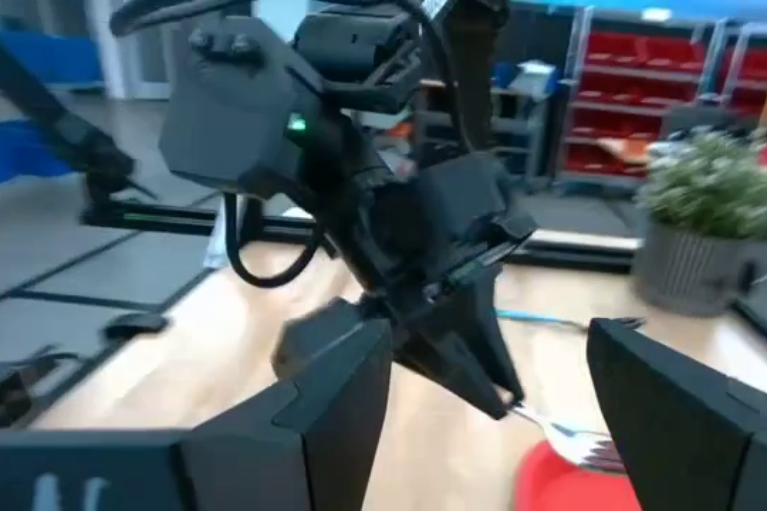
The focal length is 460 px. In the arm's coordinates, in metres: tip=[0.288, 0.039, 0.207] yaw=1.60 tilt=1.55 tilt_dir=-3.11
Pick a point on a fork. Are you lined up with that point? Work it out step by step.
Fork: pixel (585, 447)
Spot straight below the gripper: below the image
Error right in the image ≈ 0.053 m
Error up in the image ≈ 0.050 m
Image right, in the arm's axes = (cos(yaw), sin(yaw)) = (cos(1.60), sin(1.60)) = (-0.029, 1.000)
Image up, in the arm's axes = (-sin(yaw), cos(yaw)) = (-1.000, -0.029)
Move = error right × image right + error up × image up = 0.053 × (-0.029, 1.000) + 0.050 × (-1.000, -0.029) = (-0.052, 0.052) m
Target = tip + move = (0.288, 0.039) + (-0.052, 0.052) = (0.236, 0.091) m
Length of the move = √((-0.052)² + 0.052²) = 0.074 m
Lined up (within 0.02 m)? 0.074 ≥ 0.02, so no
